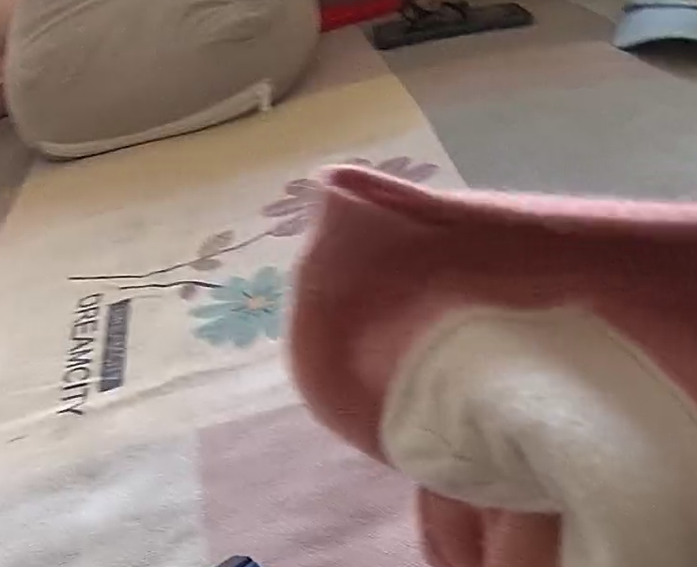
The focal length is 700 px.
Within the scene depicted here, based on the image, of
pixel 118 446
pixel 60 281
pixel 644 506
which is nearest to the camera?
pixel 644 506

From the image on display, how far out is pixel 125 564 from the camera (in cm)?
24.6

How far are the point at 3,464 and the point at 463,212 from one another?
267 mm

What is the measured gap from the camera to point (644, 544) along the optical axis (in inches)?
4.32

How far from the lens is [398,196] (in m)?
0.156

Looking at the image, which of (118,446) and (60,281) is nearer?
(118,446)

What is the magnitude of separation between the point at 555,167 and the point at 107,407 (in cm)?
29.3

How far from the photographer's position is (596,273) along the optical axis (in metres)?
0.145

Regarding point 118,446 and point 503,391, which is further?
point 118,446

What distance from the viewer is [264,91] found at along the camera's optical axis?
0.574m

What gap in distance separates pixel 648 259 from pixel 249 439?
0.194 metres

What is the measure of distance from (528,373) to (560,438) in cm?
1.6

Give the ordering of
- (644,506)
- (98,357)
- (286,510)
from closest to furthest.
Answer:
1. (644,506)
2. (286,510)
3. (98,357)

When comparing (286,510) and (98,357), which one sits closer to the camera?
(286,510)

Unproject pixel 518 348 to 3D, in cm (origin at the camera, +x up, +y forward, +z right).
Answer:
(-1.3, 14.0, 3.4)

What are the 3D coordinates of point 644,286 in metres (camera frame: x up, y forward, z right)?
(0.001, 0.142, 0.063)

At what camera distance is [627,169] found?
410 mm

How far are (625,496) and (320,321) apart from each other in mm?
83

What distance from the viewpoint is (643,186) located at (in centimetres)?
38.9

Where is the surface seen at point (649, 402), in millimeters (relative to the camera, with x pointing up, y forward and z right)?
(-23, 129, 59)

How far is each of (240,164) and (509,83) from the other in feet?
0.722

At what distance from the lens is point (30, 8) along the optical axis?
0.610 metres

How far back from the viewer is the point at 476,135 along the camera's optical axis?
0.474 meters
